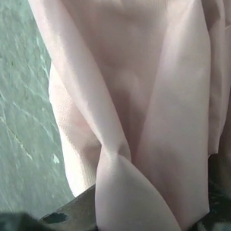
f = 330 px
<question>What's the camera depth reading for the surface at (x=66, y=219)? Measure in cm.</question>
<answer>approx. 7.4 cm</answer>
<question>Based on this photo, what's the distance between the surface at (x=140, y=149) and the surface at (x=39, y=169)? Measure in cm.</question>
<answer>approx. 32.9 cm</answer>
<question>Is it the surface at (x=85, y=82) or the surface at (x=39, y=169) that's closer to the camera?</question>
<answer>the surface at (x=85, y=82)</answer>
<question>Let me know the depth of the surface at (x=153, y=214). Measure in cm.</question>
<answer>approx. 6.7 cm</answer>
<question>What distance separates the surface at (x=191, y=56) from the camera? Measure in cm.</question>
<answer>approx. 7.6 cm</answer>
